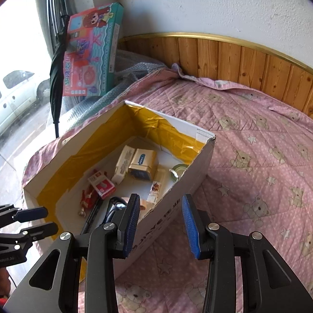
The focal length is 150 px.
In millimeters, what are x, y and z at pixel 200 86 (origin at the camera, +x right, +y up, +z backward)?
(182, 288, -543)

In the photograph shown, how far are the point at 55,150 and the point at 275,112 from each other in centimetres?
76.3

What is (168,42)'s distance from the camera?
524 millimetres

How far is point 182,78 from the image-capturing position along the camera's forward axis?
1.975 ft

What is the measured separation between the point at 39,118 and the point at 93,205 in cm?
382.4

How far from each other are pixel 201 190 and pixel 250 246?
0.24m

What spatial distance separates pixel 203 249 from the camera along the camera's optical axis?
0.202 ft

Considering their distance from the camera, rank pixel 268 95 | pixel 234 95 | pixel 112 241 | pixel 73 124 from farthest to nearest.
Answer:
pixel 73 124, pixel 234 95, pixel 268 95, pixel 112 241

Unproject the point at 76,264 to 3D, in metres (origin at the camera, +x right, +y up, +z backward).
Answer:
(-0.044, -0.057, -0.055)

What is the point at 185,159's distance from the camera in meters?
0.32

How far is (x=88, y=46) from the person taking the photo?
1.627 feet

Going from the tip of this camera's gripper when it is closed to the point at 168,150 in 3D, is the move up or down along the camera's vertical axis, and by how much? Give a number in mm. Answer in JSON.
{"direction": "up", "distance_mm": 54}

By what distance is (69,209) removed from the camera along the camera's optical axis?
0.30 metres

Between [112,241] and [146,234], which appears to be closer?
[112,241]

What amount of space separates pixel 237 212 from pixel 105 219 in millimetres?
261

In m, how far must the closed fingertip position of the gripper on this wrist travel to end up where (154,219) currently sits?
0.06

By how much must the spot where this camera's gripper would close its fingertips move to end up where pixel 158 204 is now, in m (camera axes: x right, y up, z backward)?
(-0.001, -0.013, -0.029)

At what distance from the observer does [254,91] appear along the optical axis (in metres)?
0.41

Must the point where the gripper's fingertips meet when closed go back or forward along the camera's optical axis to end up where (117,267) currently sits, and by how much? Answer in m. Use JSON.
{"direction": "forward", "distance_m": 0.039}

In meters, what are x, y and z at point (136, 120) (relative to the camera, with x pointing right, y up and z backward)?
(-0.048, 0.086, -0.347)

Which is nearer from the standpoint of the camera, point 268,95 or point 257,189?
point 257,189

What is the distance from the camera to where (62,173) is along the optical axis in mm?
278

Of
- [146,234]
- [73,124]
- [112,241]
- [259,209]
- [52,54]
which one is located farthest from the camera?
[52,54]

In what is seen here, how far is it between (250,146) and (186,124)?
0.22 metres

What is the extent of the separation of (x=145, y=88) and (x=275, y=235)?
0.63 metres

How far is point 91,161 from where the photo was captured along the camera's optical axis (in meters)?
0.33

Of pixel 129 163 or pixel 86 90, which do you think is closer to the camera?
pixel 129 163
